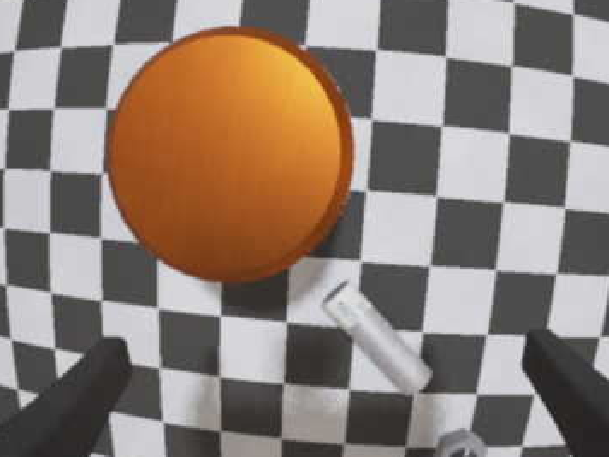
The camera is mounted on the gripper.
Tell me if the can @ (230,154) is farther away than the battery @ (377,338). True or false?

false

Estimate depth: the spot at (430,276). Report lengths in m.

0.241

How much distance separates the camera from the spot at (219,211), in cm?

13.4

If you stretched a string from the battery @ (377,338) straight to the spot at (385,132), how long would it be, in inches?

3.9

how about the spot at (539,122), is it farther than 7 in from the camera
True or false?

true

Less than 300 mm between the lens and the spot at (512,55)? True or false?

true

